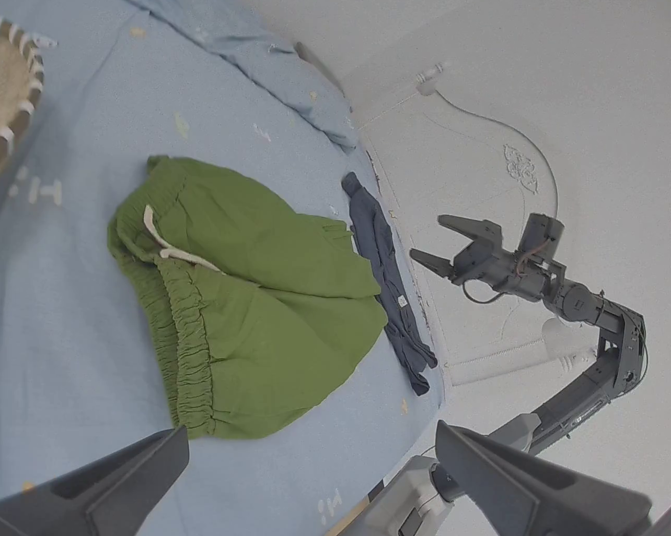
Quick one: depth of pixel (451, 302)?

~974 millimeters.

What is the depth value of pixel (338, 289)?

~454 millimeters.

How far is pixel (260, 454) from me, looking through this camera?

~227 millimeters.

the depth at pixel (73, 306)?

~148 millimeters.

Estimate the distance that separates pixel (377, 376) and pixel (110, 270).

~466 millimeters.

